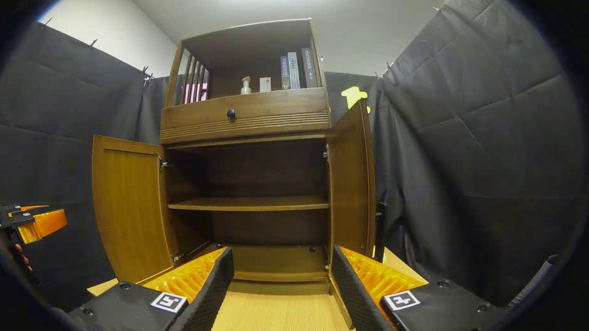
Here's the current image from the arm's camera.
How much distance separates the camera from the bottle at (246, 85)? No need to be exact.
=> Relative to the camera, the bottle at (246, 85) sits at a depth of 834mm.
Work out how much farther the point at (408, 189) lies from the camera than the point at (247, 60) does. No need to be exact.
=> Subtracting the depth of the point at (247, 60) from that of the point at (408, 189) gives 212mm.
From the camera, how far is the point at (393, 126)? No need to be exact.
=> Relative to the camera, the point at (393, 126) sits at a depth of 1354mm.
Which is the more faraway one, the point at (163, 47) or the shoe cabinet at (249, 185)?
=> Seen from the camera, of the point at (163, 47) and the shoe cabinet at (249, 185) the further one is the point at (163, 47).
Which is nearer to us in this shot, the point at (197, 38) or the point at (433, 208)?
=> The nearer to the camera, of the point at (197, 38) and the point at (433, 208), is the point at (197, 38).
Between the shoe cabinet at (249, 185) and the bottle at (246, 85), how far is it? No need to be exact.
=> A string stretched from the bottle at (246, 85) to the shoe cabinet at (249, 185) would measure 523mm.
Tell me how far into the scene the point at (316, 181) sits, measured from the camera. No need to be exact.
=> The range from the camera to the point at (316, 181) is 928mm.
